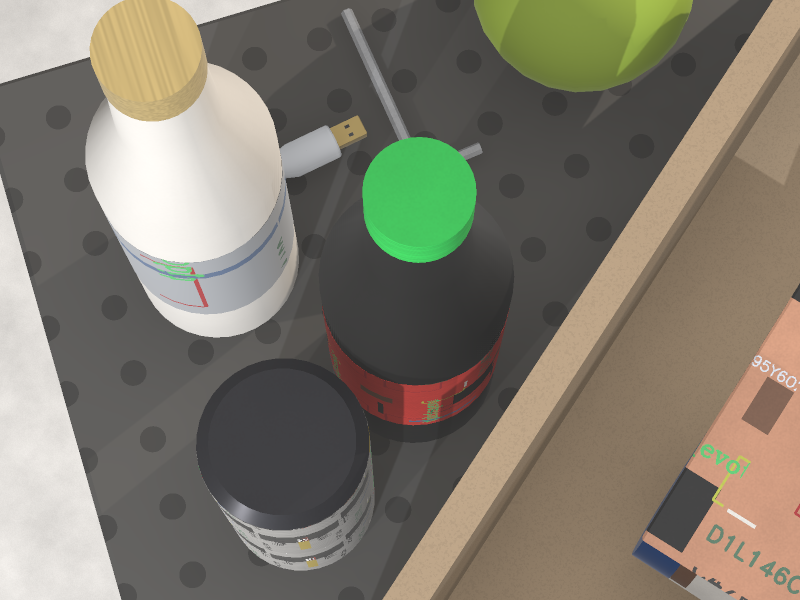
nearer of the can at (x=289, y=462) and the hex key at (x=382, y=85)	The can
viewer distance to the bottle at (x=189, y=173)	60.3cm
depth reading for point (x=509, y=223)	77.7cm
measured depth of point (x=675, y=456)	75.4cm
point (x=541, y=61) depth (from camera)	74.0cm
